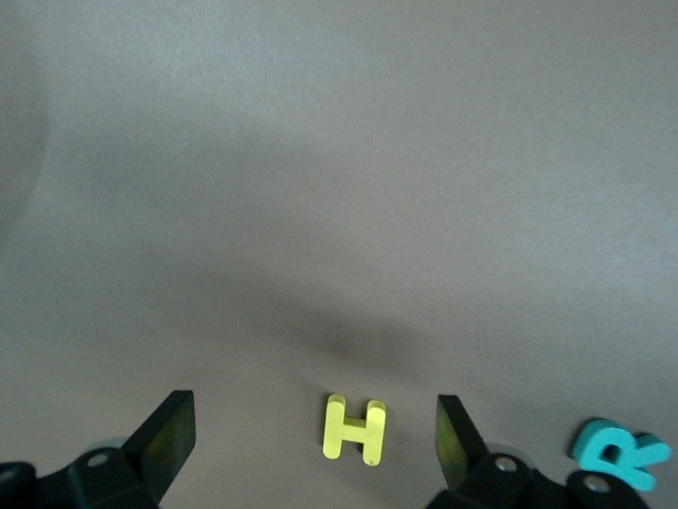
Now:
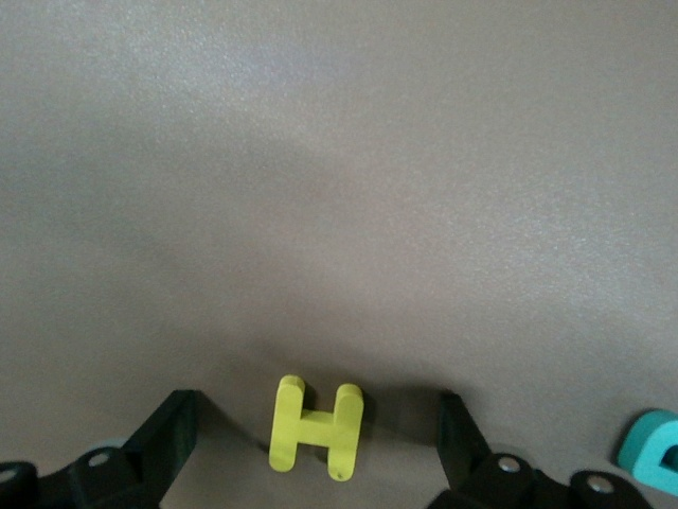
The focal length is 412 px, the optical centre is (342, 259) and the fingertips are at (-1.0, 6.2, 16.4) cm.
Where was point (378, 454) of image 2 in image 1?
[398, 447]
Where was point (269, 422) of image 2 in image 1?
[322, 424]
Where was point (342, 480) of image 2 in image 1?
[373, 465]
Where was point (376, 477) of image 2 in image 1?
[397, 463]
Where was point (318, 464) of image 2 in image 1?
[356, 454]
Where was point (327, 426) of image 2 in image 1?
[362, 429]
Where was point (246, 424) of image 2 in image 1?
[300, 419]
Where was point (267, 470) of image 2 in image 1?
[321, 456]
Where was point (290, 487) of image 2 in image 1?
[337, 468]
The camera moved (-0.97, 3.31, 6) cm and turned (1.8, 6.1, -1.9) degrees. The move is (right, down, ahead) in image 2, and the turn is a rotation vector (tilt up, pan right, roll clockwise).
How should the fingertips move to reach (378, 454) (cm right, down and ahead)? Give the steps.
In image 1: (398, 447)
Lens distortion: small
Corrected for the turn = (398, 447) rotated by (-1.8, -6.1, 1.9) degrees = (348, 462)
Disparity in x = 348 - 378 = -30 px
Pixels from centre = 348 - 342 = 6 px
Depth = (focal length * move right - pixels from centre * move ahead) / disparity = (412 * (-0.97) - 6 * 6) / (-30) = (-399.64 - 36) / (-30) = -435.64 / (-30) = 14.5 cm
Right of the camera = (x - centre x) * depth / focal length = (378 - 342) * 14.5 / 412 = 1.3 cm
Down from the camera = (y - centre y) * depth / focal length = (454 - 259) * 14.5 / 412 = 6.9 cm
Offset = (right, down, depth) - fingertips = (1.3, 6.9, 14.5) - (-1.0, 6.2, 16.4) = (2.3, 0.7, -1.9) cm
Between the fingers? maybe
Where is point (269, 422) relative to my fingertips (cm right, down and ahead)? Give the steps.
In image 1: (322, 424)
Lens distortion: small
Corrected for the turn = (322, 424) rotated by (-1.8, -6.1, 1.9) degrees = (271, 440)
Disparity in y = 440 - 422 = 18 px
Pixels from centre = 440 - 259 = 181 px
Depth = (focal length * move down - pixels from centre * move ahead) / disparity = (412 * 3.31 - 181 * 6) / 18 = (1363.72 - 1086) / 18 = 277.72 / 18 = 15.4 cm
Right of the camera = (x - centre x) * depth / focal length = (269 - 342) * 15.4 / 412 = -2.7 cm
Down from the camera = (y - centre y) * depth / focal length = (422 - 259) * 15.4 / 412 = 6.1 cm
Offset = (right, down, depth) - fingertips = (-2.7, 6.1, 15.4) - (-1.0, 6.2, 16.4) = (-1.7, -0.1, -1.0) cm
Between the fingers? yes
